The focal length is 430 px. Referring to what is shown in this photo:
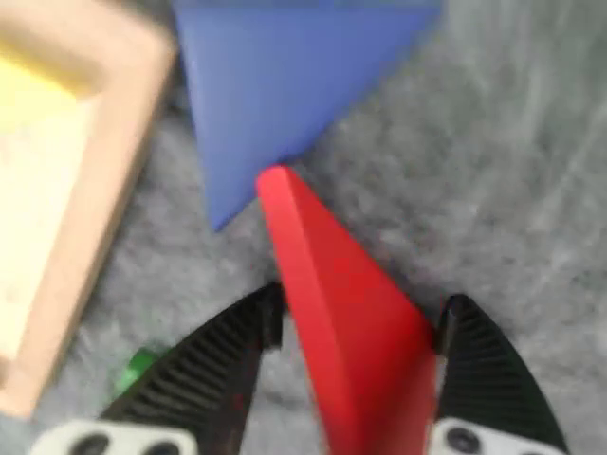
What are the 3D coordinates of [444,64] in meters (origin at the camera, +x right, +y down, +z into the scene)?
(0.027, -0.033, 0.087)

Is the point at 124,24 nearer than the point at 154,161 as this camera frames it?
Yes

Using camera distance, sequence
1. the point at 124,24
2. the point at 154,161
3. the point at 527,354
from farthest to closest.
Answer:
the point at 527,354 > the point at 154,161 > the point at 124,24

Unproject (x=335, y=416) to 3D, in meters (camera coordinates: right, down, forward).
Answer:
(0.004, 0.035, 0.080)

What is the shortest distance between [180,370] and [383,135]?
65 millimetres

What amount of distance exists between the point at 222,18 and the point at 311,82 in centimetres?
1.9

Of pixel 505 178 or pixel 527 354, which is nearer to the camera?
pixel 505 178

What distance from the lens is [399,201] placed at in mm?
102

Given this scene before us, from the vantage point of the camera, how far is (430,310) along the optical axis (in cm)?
11.6

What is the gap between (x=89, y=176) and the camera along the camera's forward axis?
0.090m

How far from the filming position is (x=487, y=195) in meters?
0.100

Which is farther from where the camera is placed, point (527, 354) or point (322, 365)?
point (527, 354)

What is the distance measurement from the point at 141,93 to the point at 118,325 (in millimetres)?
71

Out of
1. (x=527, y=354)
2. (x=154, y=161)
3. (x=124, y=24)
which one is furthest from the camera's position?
(x=527, y=354)

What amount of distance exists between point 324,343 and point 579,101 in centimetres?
7.3

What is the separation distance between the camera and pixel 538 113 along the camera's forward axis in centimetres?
9.1

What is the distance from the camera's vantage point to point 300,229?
0.274ft

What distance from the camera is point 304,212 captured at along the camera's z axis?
0.281 feet

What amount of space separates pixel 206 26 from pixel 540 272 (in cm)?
9.6

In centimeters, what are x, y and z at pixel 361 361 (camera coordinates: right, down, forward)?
(1.0, 2.7, 8.6)

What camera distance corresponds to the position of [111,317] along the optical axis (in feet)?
0.399

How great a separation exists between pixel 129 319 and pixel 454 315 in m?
0.089

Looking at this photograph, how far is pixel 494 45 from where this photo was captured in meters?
0.085
